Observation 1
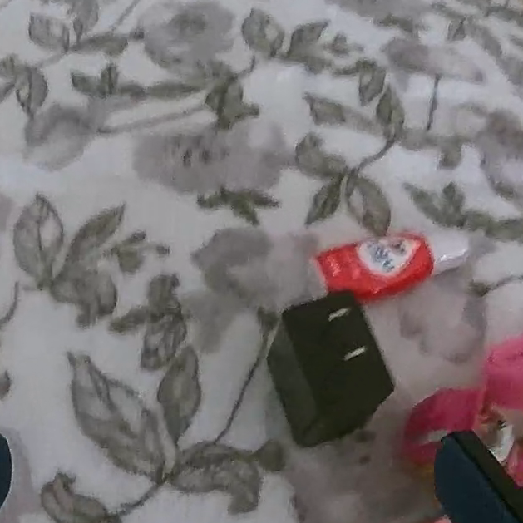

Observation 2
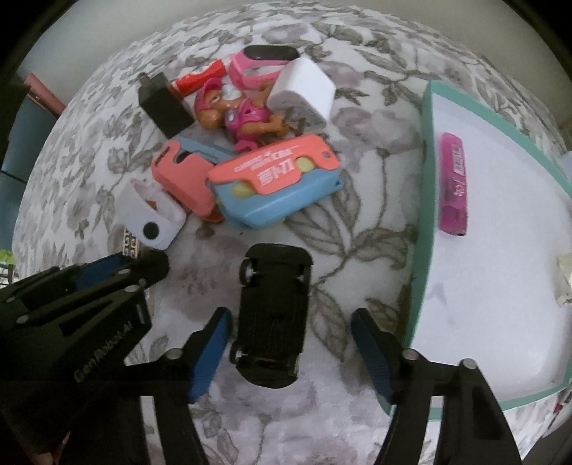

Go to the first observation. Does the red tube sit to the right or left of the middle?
right
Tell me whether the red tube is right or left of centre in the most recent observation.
left
